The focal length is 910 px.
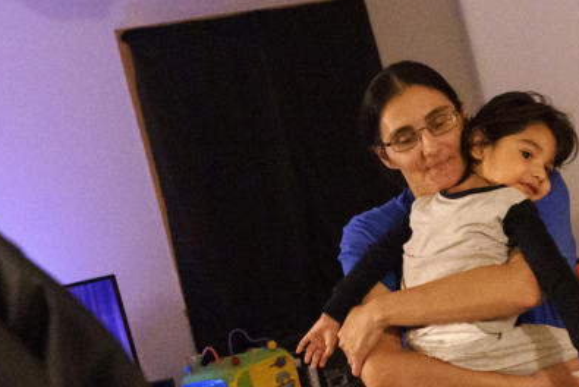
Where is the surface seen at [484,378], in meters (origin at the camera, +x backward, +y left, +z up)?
(-1.51, -0.33, -0.31)

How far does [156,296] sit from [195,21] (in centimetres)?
135

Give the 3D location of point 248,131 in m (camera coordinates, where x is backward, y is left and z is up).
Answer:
(-4.56, 0.20, 0.31)

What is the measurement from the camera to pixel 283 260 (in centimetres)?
455

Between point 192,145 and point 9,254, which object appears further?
point 192,145

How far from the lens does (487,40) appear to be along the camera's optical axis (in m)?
5.25

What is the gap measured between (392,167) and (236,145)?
2704mm

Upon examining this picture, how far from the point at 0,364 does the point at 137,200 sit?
3665 mm

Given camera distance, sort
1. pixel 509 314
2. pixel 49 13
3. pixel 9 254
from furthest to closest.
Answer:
pixel 49 13 > pixel 509 314 > pixel 9 254

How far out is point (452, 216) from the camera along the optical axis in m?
1.71

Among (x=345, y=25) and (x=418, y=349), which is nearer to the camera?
(x=418, y=349)

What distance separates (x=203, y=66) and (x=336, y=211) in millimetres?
1001

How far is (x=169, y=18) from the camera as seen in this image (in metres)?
4.48

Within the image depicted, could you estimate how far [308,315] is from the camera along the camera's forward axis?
457 centimetres

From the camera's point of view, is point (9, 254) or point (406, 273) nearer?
point (9, 254)

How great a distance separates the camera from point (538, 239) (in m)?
1.58

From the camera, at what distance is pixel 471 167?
181cm

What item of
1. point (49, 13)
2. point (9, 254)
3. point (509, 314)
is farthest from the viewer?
point (49, 13)

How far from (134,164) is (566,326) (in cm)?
306

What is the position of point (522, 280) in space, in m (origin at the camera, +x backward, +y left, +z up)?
(-1.54, -0.40, -0.15)

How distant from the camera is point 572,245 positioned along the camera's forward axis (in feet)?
5.61

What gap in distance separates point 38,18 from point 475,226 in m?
3.02

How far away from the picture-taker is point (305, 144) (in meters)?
4.69
